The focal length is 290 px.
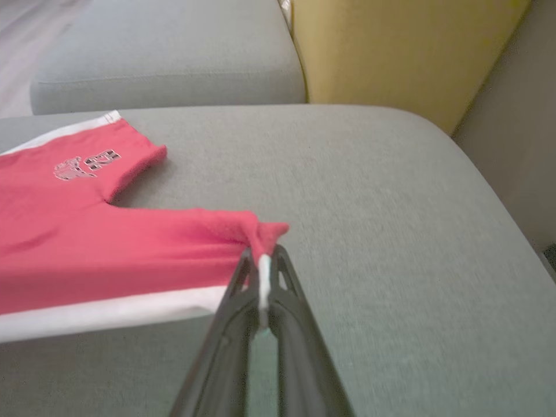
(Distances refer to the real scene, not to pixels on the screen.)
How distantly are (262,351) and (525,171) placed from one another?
54.5 cm

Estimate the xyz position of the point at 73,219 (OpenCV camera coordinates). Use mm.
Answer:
(-168, 8, 223)

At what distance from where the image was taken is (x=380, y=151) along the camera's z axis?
357 mm

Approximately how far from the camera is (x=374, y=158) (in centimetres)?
34.5

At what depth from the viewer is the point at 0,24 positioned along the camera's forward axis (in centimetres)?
167.4

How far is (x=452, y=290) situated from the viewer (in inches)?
9.28

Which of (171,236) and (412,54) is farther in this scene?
(412,54)

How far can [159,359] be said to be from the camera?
0.19 meters

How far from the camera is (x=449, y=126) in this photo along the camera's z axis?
2.001 ft

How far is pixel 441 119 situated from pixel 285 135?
1.305 feet

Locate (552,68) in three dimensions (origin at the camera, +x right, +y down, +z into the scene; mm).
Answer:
(403, -206, 437)

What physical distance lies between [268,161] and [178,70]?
0.35 m

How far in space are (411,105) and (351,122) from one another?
23.2 cm

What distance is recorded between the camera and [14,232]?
0.21 metres

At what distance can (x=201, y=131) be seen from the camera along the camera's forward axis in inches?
14.32

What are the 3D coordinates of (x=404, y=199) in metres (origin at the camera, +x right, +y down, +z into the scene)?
(0.129, -0.009, 0.300)

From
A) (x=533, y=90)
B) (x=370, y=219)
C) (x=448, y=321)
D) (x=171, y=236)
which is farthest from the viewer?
(x=533, y=90)

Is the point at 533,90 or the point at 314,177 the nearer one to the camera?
the point at 314,177

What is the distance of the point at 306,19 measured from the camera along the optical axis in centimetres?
62.8

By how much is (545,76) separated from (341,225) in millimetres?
442

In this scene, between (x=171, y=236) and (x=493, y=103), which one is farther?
(x=493, y=103)

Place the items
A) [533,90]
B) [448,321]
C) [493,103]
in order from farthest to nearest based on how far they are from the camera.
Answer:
[493,103], [533,90], [448,321]

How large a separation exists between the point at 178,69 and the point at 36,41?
1.59m
